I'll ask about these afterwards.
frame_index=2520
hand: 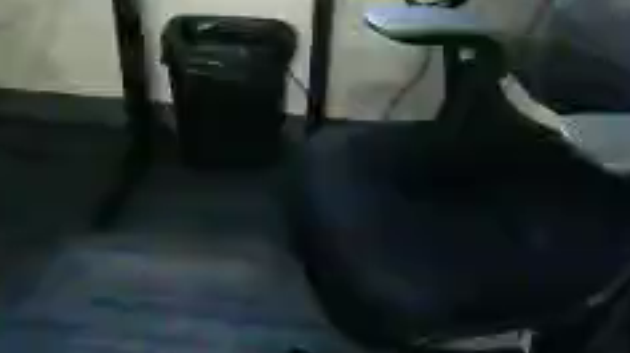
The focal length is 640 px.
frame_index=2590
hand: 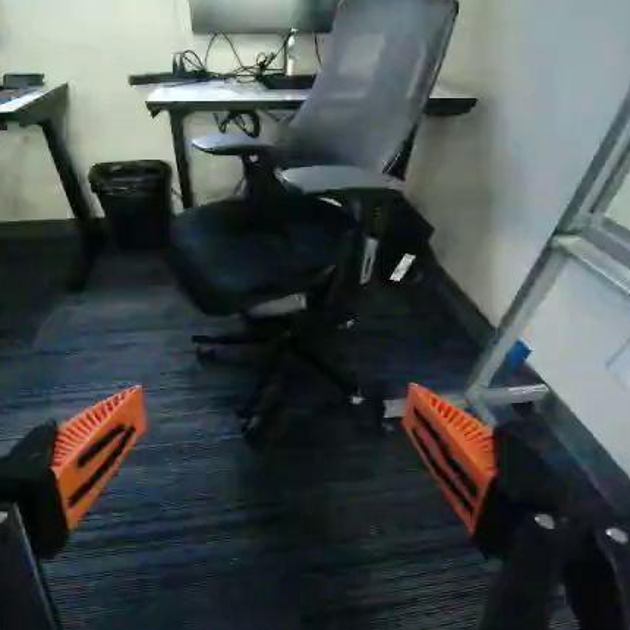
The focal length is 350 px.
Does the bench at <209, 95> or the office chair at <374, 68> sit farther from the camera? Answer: the bench
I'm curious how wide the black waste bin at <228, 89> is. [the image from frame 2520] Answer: about 33 centimetres
